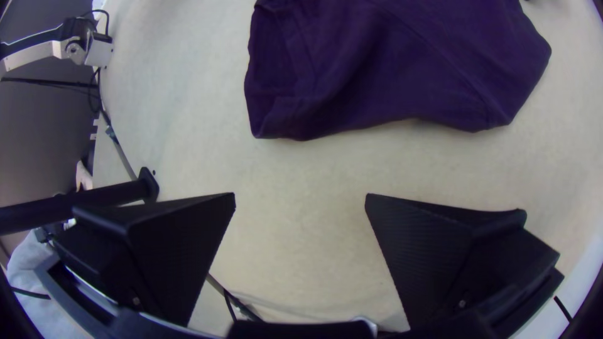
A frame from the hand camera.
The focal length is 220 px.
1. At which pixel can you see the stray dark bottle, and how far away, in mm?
No stray dark bottle in view.
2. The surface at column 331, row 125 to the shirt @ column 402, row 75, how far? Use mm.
66 millimeters.
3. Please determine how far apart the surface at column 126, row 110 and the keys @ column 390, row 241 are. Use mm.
No keys visible.
